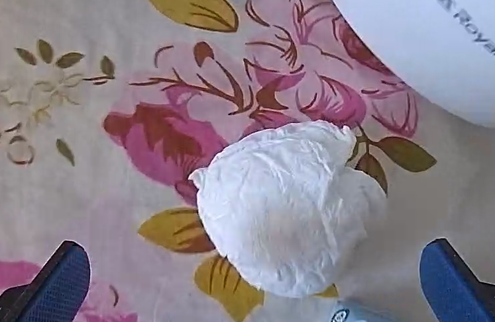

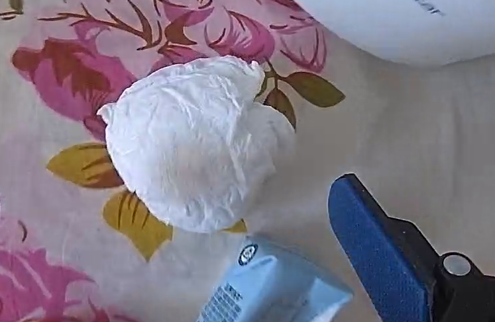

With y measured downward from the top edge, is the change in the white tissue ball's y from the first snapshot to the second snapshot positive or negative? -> negative
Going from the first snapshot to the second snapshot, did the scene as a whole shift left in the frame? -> yes
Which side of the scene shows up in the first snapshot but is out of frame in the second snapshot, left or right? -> left
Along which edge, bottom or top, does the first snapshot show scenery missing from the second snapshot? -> top
